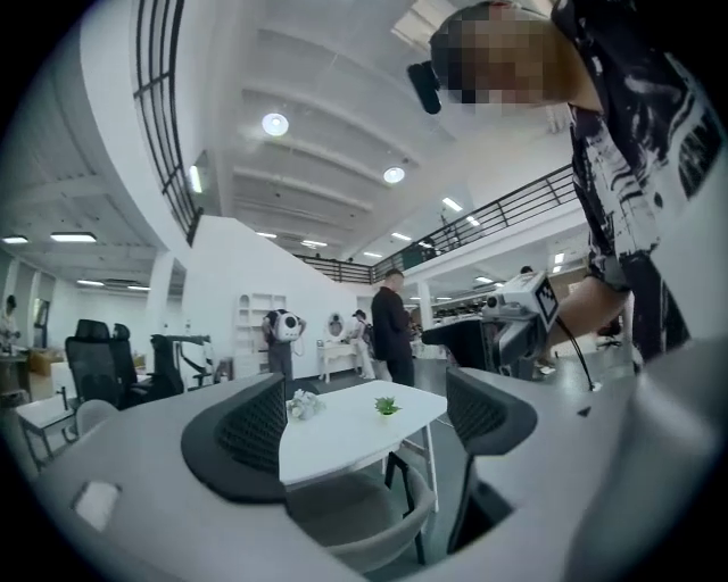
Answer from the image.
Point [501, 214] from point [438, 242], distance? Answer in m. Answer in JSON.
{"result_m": 2.19}
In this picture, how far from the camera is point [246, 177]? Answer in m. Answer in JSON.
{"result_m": 4.55}
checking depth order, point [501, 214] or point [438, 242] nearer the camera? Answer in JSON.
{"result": "point [501, 214]"}
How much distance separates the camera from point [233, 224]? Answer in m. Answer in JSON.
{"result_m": 3.22}
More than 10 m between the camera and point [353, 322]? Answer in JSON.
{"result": false}
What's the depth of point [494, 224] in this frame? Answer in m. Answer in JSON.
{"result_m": 3.51}
